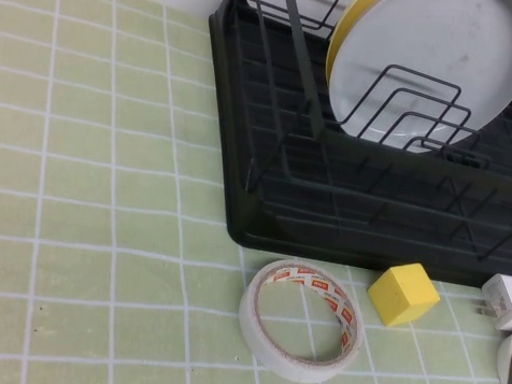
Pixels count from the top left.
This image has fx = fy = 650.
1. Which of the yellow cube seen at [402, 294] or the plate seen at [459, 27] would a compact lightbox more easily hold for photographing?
The yellow cube.
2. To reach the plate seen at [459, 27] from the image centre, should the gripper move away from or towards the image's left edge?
Away from.
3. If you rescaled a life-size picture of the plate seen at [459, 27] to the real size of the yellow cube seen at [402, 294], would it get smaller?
Yes.
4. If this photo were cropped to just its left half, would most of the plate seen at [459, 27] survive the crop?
No.
